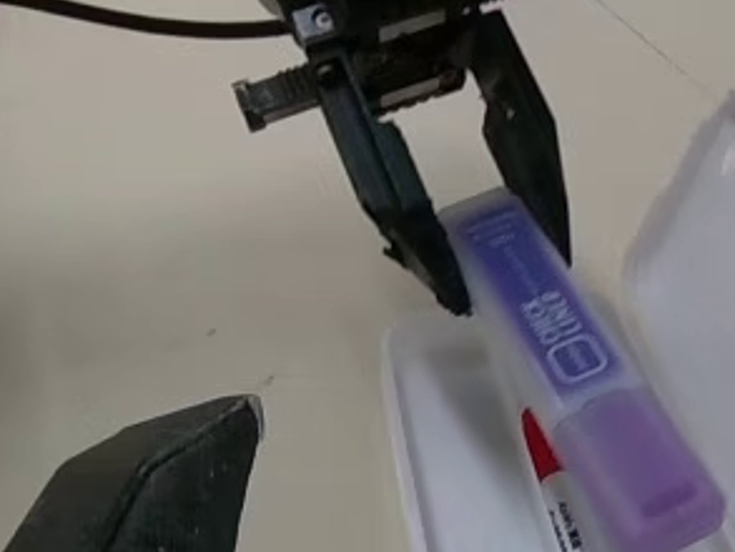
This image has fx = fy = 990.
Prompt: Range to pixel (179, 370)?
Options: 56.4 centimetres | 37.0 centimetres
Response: 37.0 centimetres

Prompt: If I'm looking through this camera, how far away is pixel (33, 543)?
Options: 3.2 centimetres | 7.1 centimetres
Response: 7.1 centimetres

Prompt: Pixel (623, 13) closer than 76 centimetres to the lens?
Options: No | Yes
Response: Yes

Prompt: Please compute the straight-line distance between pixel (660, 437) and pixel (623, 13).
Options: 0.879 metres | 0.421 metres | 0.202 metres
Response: 0.421 metres

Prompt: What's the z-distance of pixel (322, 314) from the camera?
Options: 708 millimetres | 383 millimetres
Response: 383 millimetres

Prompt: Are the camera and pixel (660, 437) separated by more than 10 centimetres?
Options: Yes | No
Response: Yes

